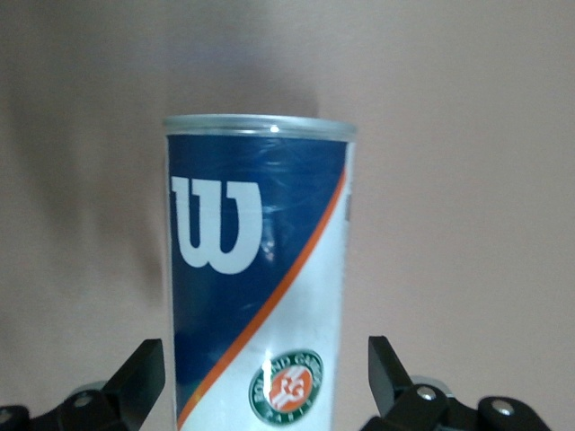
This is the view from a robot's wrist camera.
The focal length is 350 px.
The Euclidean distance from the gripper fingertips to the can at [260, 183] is 8.9 cm.
